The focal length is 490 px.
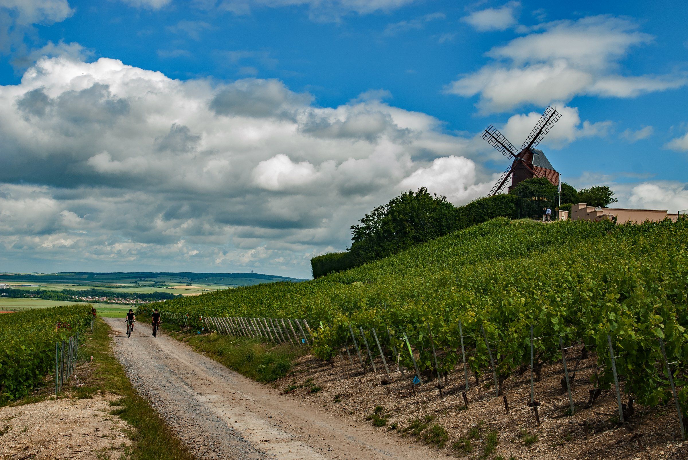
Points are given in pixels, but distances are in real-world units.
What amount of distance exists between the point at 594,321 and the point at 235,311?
92.5 feet

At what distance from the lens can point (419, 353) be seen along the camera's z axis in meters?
13.8

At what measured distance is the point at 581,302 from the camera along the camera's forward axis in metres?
12.1

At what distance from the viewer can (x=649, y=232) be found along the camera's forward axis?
2980 cm

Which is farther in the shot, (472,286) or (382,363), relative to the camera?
(472,286)

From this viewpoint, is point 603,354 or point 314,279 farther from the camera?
point 314,279

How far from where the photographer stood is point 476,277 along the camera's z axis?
2394 centimetres

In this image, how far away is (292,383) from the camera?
16062 millimetres

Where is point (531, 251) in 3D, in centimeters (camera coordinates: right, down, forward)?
(1369, 159, 3566)

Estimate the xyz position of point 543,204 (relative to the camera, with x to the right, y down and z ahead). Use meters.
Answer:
(23.51, -3.05, 57.53)

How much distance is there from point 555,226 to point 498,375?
35395 millimetres

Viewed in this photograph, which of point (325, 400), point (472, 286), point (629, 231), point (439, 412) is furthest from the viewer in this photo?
point (629, 231)

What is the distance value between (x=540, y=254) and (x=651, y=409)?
2419 cm

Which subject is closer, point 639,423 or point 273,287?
point 639,423

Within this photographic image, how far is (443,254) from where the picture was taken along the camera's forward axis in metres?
44.6

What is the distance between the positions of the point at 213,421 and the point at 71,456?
3616mm

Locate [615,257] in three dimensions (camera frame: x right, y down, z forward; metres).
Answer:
(11.29, 1.14, 20.23)

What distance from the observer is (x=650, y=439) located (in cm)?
704

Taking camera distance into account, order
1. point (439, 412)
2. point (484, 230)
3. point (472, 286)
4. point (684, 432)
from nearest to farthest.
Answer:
1. point (684, 432)
2. point (439, 412)
3. point (472, 286)
4. point (484, 230)

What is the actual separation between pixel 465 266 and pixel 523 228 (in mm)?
18830

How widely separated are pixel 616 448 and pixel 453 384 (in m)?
4.99

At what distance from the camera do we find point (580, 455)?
7332mm

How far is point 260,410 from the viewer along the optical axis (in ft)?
41.8
